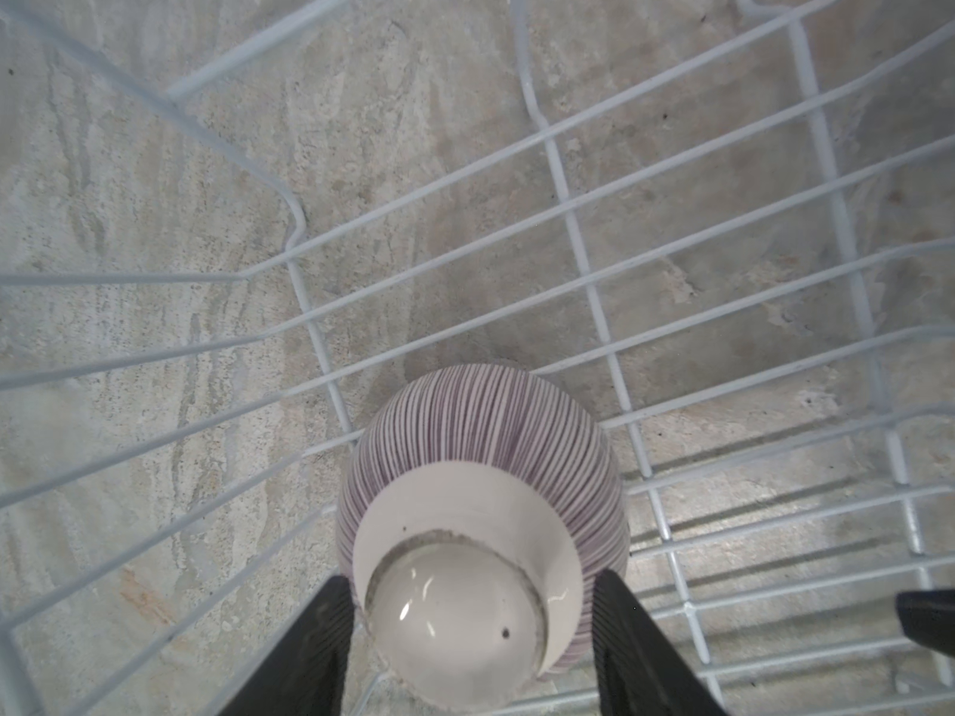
Question: To align with the stationary gripper, must the dish rack at x=769, y=23 move right? (Y/N)
Answer: N

Question: Would you say my fingertips are to the left of the pink-striped ribbed bowl at x=502, y=513? (Y/N)
Answer: Y

